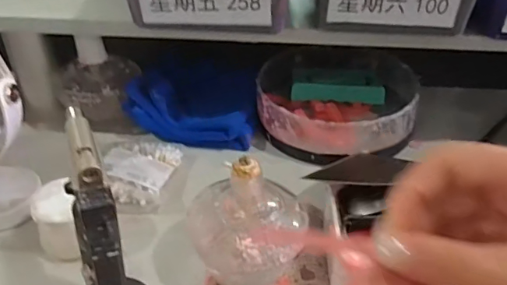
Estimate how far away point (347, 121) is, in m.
0.54
